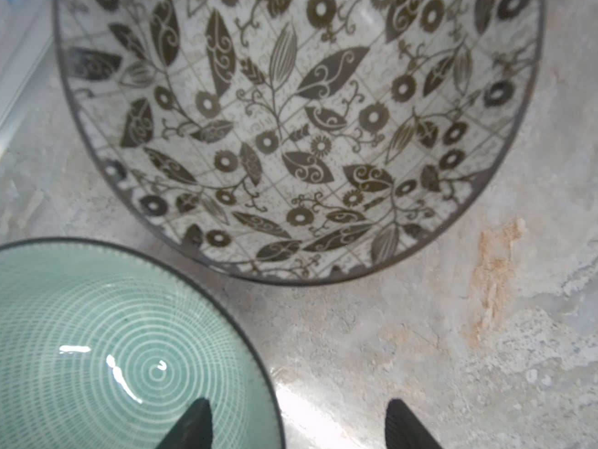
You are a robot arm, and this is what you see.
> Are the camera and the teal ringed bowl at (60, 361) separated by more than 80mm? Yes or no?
yes
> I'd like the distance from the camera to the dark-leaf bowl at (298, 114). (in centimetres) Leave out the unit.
12.0
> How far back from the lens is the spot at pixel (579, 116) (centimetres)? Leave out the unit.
13.2
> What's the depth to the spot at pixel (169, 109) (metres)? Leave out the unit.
0.104
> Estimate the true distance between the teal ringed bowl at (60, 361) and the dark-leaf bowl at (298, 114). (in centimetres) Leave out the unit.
13.5
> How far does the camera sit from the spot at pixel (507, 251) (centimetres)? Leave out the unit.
13.6
